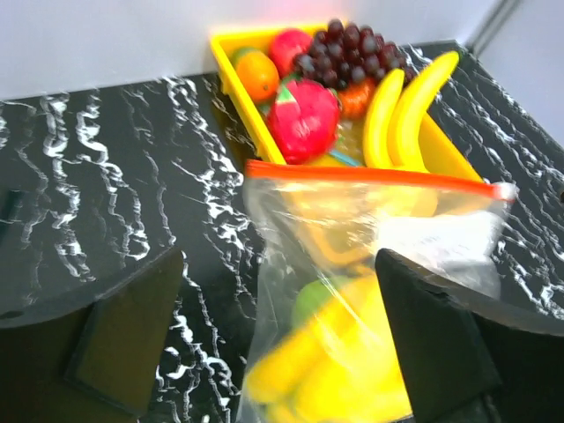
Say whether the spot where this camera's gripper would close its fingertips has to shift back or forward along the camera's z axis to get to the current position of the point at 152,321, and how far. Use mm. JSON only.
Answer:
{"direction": "back", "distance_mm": 34}

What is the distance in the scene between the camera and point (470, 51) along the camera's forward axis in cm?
74.3

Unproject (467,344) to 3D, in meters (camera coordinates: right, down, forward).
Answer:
(0.041, 0.029, 0.075)

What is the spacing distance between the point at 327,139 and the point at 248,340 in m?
0.246

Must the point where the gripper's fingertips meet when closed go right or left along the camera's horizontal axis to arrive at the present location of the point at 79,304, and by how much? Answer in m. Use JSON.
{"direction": "left", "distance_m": 0.047}

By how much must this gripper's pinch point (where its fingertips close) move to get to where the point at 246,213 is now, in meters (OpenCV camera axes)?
(-0.043, -0.021, 0.270)

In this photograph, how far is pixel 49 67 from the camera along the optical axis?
43.2 cm

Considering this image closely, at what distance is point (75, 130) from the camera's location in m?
0.434

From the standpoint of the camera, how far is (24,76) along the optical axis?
428 millimetres

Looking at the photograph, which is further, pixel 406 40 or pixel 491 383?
pixel 406 40

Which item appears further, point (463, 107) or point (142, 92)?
point (463, 107)

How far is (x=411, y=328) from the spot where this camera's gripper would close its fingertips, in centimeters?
6.2

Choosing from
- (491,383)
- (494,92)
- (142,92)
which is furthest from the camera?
(494,92)

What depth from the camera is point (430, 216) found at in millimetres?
302

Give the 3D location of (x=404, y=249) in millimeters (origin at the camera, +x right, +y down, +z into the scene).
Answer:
(99, 29, 280)

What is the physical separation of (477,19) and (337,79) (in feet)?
1.569

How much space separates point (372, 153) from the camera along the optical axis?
0.448 metres

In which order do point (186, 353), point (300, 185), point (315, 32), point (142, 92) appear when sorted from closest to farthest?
1. point (300, 185)
2. point (186, 353)
3. point (315, 32)
4. point (142, 92)

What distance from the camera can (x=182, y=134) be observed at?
46.3cm

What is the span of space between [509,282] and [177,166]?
17.78 inches

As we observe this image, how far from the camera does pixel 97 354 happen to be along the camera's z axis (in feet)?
0.266

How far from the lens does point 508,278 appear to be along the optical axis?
44.1 centimetres

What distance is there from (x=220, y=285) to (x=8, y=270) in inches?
8.24

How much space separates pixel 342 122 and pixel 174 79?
25.9 cm

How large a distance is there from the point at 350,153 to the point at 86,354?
45.3 centimetres

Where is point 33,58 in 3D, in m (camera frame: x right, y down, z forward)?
(-0.306, -0.191, 0.416)

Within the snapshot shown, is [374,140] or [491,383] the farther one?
[374,140]
